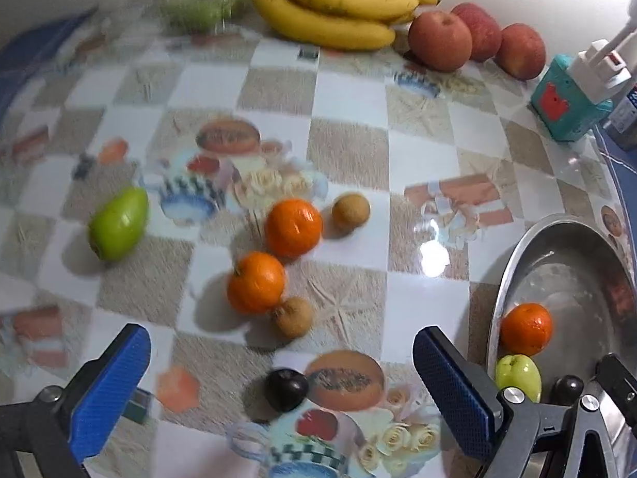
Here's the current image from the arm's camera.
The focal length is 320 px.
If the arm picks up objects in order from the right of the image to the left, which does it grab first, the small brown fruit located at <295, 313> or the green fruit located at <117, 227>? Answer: the small brown fruit
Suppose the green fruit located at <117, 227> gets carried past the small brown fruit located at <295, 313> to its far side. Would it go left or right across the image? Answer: right
